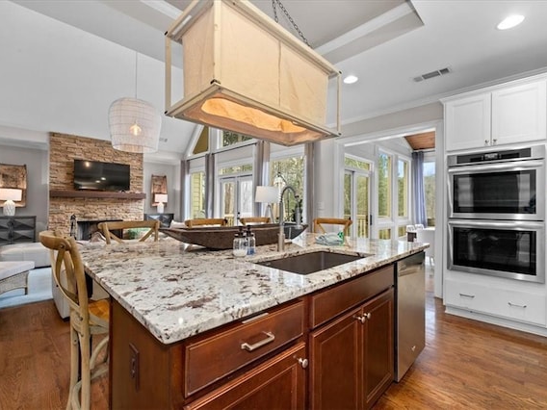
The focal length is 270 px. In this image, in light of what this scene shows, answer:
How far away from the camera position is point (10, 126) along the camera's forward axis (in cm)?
588

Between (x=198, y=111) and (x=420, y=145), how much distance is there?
695 cm

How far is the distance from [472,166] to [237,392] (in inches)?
131

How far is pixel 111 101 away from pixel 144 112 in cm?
384

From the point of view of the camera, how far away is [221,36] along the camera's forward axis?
1159 mm

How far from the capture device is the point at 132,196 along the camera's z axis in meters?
7.59

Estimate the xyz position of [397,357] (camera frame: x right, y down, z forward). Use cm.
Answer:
(81, 101, 180)

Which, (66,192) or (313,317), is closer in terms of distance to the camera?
(313,317)

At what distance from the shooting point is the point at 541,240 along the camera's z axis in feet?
8.62

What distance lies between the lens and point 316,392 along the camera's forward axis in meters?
1.11

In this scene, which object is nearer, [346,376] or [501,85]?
[346,376]

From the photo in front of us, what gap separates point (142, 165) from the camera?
316 inches

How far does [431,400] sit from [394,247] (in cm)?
99

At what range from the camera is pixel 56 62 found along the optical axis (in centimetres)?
491

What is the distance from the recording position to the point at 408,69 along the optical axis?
3.04 metres

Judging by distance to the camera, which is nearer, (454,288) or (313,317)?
(313,317)

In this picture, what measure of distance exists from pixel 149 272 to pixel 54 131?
735 cm

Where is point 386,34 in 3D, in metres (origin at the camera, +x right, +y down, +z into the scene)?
(1.02, -1.54, 2.47)

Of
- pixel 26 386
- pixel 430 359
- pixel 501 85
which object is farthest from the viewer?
pixel 501 85

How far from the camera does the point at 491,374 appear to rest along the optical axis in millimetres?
2039

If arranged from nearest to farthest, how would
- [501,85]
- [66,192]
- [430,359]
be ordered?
[430,359]
[501,85]
[66,192]

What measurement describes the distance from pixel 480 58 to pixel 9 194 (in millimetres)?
9276

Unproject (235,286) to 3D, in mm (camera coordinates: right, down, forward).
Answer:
(-142, 301, 999)
